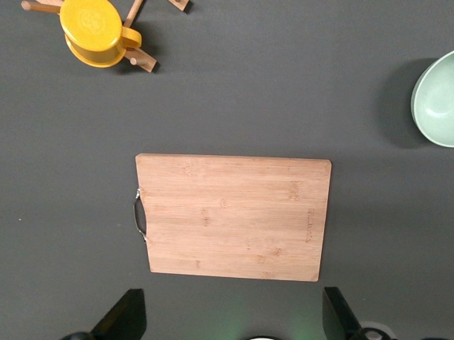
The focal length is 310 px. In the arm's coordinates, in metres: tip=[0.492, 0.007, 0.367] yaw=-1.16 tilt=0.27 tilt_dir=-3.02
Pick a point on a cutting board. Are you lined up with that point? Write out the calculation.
Cutting board: pixel (238, 216)
Going straight down, the gripper lands at: (264, 154)
Gap right in the picture ~ -0.047 m
Gap up in the picture ~ -0.110 m
Picture right, in the arm's axes = (cos(yaw), sin(yaw)) = (cos(-1.16), sin(-1.16)) = (0.399, -0.917)
Picture up, in the arm's axes = (-sin(yaw), cos(yaw)) = (0.917, 0.399)
Move = gap right * picture right + gap up * picture up = -0.047 * (0.399, -0.917) + (-0.110) * (0.917, 0.399) = (-0.120, -0.001) m
New position = tip + move = (0.492, 0.007) + (-0.120, -0.001) = (0.372, 0.006) m
Length of the move = sqrt((-0.120)**2 + (-0.001)**2) = 0.120 m
Lined up (within 0.02 m)? 0.120 >= 0.02, so no
